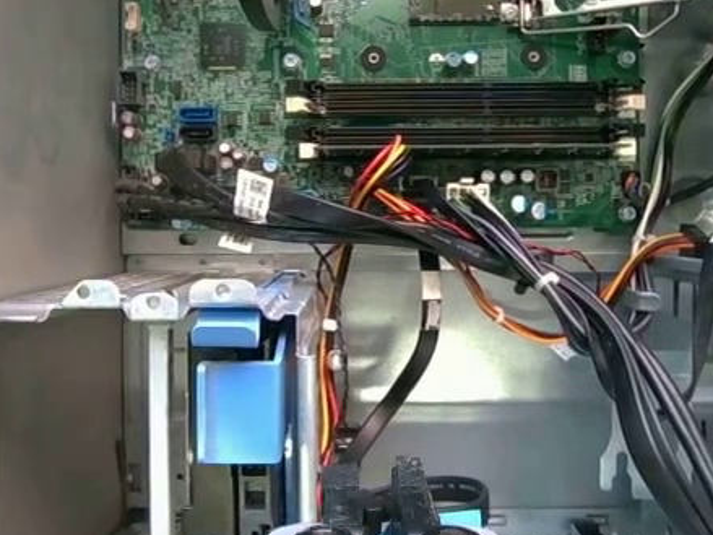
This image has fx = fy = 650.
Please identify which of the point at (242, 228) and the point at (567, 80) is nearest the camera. point at (242, 228)
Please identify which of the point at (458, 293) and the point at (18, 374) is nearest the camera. point at (18, 374)
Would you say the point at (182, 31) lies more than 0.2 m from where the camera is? Yes.
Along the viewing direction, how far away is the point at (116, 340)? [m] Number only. 0.310
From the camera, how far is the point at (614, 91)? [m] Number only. 0.286
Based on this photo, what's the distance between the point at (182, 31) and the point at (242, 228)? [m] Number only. 0.118
